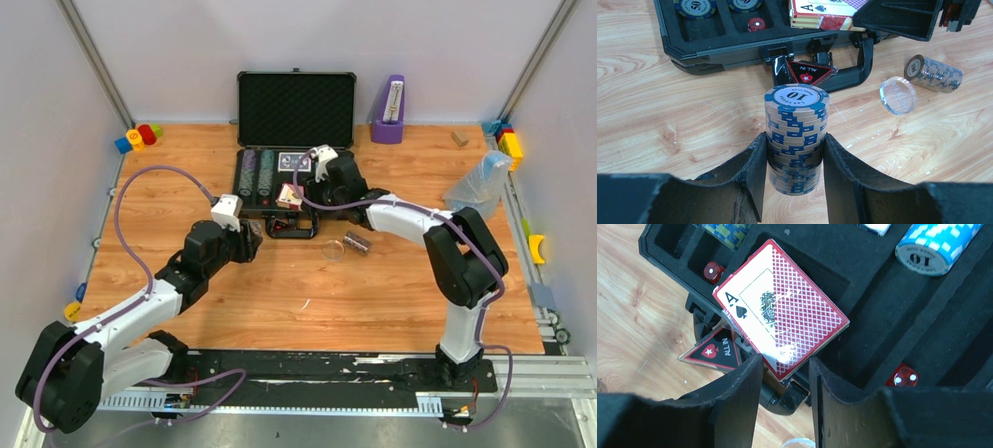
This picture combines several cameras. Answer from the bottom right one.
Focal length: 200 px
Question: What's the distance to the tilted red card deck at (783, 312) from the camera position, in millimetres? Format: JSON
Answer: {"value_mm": 144}

